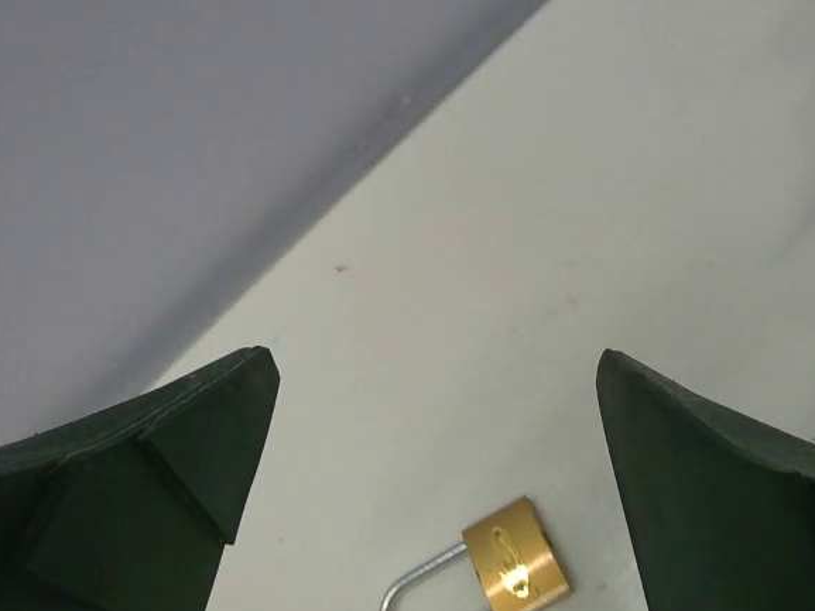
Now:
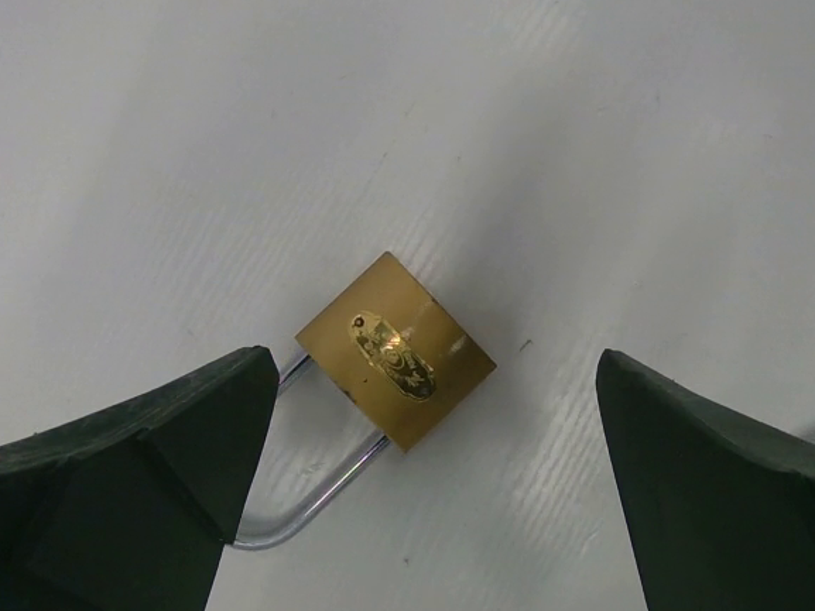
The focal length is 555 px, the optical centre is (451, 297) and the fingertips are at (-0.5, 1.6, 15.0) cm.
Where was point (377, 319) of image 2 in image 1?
[506, 533]
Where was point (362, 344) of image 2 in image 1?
[494, 546]
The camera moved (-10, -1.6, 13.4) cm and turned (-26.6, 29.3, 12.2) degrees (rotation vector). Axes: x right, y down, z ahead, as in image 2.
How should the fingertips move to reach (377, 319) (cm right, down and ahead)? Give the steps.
Match in image 1: (506, 533)
Lens distortion: small
With the camera's turn undone = (506, 533) rotated by (26.6, -29.3, -12.2) degrees = (235, 280)
Parallax in x = 235 − 377 = -142 px
Pixels from centre = 235 − 451 = -216 px
Depth = (focal length × move right − pixels from centre × move ahead) ÷ parallax = (555 × (-10) − (-216) × 13.4) ÷ (-142) = (-5550 − (-2894.4)) ÷ (-142) = -2655.6 ÷ (-142) = 18.7 cm
Right of the camera = (x − centre x) × depth ÷ focal length = (377 − 451) × 18.7 ÷ 555 = -2.5 cm
Down from the camera = (y − centre y) × depth ÷ focal length = (319 − 297) × 18.7 ÷ 555 = 0.7 cm
Offset = (right, down, depth) − fingertips = (-2.5, 0.7, 18.7) − (-0.5, 1.6, 15.0) = (-2.0, -0.9, 3.7) cm
Would the fingertips close on that exact spot? no
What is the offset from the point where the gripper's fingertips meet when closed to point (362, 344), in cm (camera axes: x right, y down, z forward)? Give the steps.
Match in image 1: (494, 546)
Lens distortion: small
With the camera's turn undone = (494, 546) rotated by (26.6, -29.3, -12.2) degrees = (226, 295)
Parallax in x = 226 − 362 = -136 px
Pixels from centre = 226 − 451 = -225 px
Depth = (focal length × move right − pixels from centre × move ahead) ÷ parallax = (555 × (-10) − (-225) × 13.4) ÷ (-136) = (-5550 − (-3015)) ÷ (-136) = -2535 ÷ (-136) = 18.6 cm
Right of the camera = (x − centre x) × depth ÷ focal length = (362 − 451) × 18.6 ÷ 555 = -3.0 cm
Down from the camera = (y − centre y) × depth ÷ focal length = (344 − 297) × 18.6 ÷ 555 = 1.6 cm
Offset = (right, down, depth) − fingertips = (-3.0, 1.6, 18.6) − (-0.5, 1.6, 15.0) = (-2.5, 0.0, 3.6) cm
Would the fingertips close on that exact spot? no
